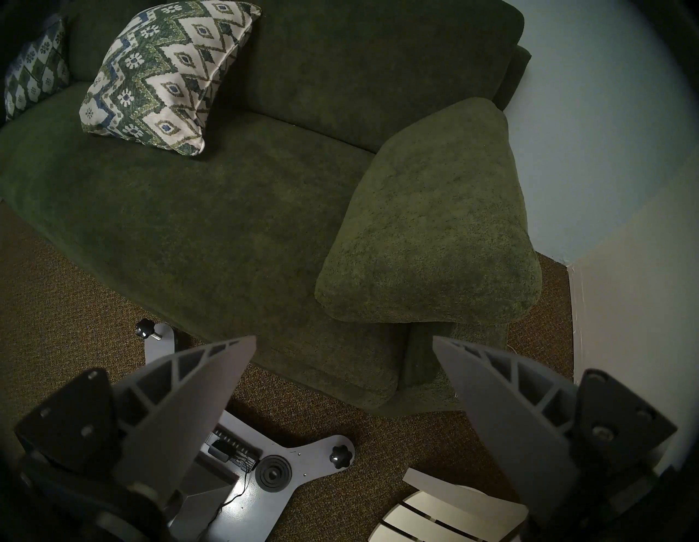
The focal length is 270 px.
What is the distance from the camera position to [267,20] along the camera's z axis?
555mm

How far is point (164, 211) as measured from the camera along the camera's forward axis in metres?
0.500

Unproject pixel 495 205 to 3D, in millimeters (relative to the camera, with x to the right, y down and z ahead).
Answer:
(175, -73, 293)

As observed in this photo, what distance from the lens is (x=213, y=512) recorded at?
54.5 cm

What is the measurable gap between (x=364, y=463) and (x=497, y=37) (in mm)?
1204

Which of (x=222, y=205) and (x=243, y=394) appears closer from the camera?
(x=222, y=205)

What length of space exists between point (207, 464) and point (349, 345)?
0.563 metres

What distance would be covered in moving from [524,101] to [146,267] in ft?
4.030

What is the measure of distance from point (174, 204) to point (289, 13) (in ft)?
1.744

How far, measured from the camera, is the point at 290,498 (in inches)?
27.65

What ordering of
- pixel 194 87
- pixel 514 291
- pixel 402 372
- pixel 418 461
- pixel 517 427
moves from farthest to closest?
pixel 418 461 > pixel 194 87 > pixel 402 372 > pixel 514 291 > pixel 517 427

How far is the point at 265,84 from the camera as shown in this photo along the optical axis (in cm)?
65.8

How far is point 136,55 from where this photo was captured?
43.5 cm

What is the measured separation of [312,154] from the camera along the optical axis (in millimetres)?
654

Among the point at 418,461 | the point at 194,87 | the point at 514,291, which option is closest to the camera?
the point at 514,291

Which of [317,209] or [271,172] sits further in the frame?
[271,172]

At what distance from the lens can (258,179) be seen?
0.574m

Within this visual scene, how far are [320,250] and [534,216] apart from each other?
118.3cm

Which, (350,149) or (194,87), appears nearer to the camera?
(194,87)

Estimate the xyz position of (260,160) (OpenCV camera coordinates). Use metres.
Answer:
(-0.199, -0.256, 0.609)

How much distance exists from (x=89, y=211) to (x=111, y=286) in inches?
6.64

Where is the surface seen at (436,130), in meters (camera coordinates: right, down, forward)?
(0.162, -0.244, 0.448)

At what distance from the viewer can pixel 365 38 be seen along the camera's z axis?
53.5cm
